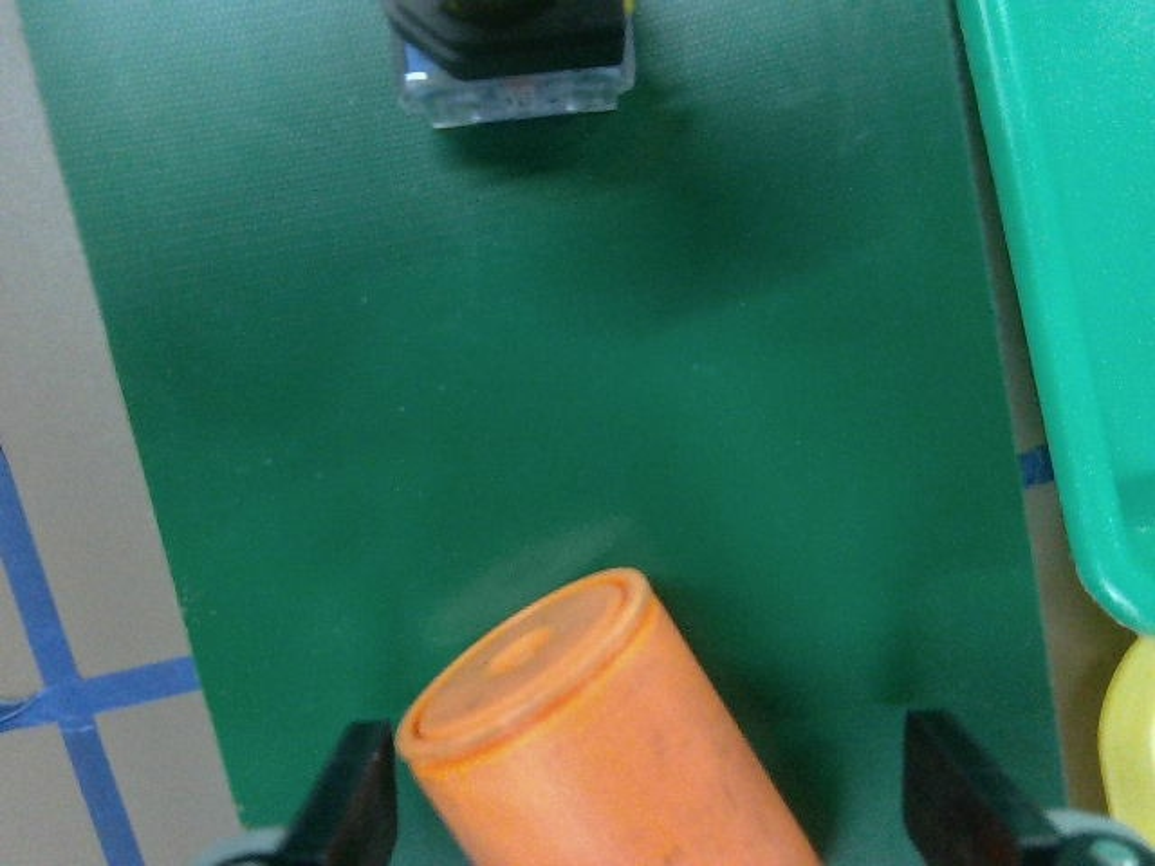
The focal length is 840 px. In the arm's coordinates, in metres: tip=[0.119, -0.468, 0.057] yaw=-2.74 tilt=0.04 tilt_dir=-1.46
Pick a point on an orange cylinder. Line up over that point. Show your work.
Orange cylinder: pixel (574, 740)
Where the gripper would land: (642, 735)
Offset right in the image: about -0.012 m
Offset up in the image: about 0.017 m
Image right, in the arm's axes = (cos(yaw), sin(yaw)) = (cos(-2.74), sin(-2.74)) = (-0.920, -0.391)
Image up, in the arm's axes = (-sin(yaw), cos(yaw)) = (0.391, -0.920)
Move = offset right * image right + offset up * image up = -0.012 * (-0.920, -0.391) + 0.017 * (0.391, -0.920) = (0.018, -0.011) m
Target = tip + move = (0.119, -0.468) + (0.018, -0.011) = (0.137, -0.479) m
Distance to move = sqrt(0.018^2 + (-0.011)^2) = 0.021 m
Lined up already (within 0.02 m)? 0.021 >= 0.02, so no
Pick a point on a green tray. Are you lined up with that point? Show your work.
Green tray: pixel (1065, 67)
Where the gripper would land: (642, 735)
Offset right in the image: about 0.107 m
Offset up in the image: about 0.140 m
Image right, in the arm's axes = (cos(yaw), sin(yaw)) = (cos(-2.74), sin(-2.74)) = (-0.920, -0.391)
Image up, in the arm's axes = (-sin(yaw), cos(yaw)) = (0.391, -0.920)
Move = offset right * image right + offset up * image up = 0.107 * (-0.920, -0.391) + 0.140 * (0.391, -0.920) = (-0.044, -0.171) m
Target = tip + move = (0.119, -0.468) + (-0.044, -0.171) = (0.075, -0.639) m
Distance to move = sqrt((-0.044)^2 + (-0.171)^2) = 0.177 m
Lined up (within 0.02 m)? 0.177 >= 0.02, so no
